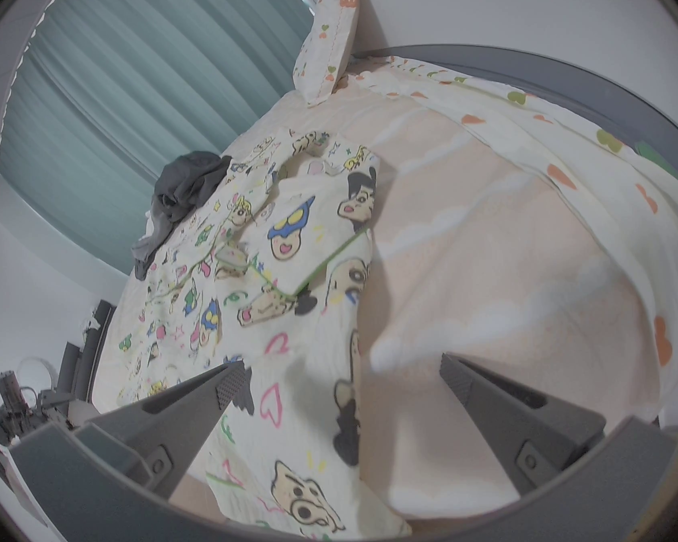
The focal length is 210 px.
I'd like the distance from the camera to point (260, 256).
16.7cm

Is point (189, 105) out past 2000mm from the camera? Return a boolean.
false

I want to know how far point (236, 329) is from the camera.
14.8cm

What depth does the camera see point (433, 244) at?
11.5cm

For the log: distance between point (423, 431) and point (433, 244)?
9.6cm

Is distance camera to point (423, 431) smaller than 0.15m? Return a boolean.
true

